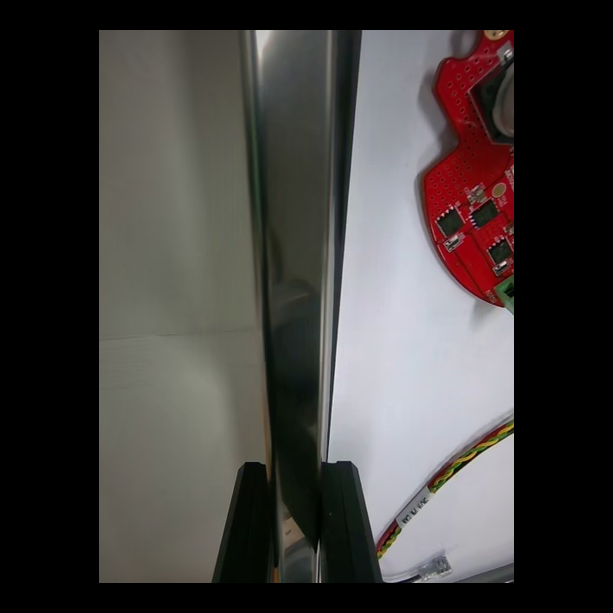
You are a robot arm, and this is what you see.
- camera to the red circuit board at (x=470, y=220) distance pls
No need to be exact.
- 4 in
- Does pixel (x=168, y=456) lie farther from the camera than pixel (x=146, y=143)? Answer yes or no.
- Yes
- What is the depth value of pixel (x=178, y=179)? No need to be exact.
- 3 in
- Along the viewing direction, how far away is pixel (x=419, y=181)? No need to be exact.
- 4 in
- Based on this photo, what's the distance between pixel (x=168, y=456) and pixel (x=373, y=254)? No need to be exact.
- 4 in
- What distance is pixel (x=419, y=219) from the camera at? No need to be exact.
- 4 in
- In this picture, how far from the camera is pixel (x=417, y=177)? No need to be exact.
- 4 in
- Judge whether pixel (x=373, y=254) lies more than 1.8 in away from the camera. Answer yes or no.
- Yes
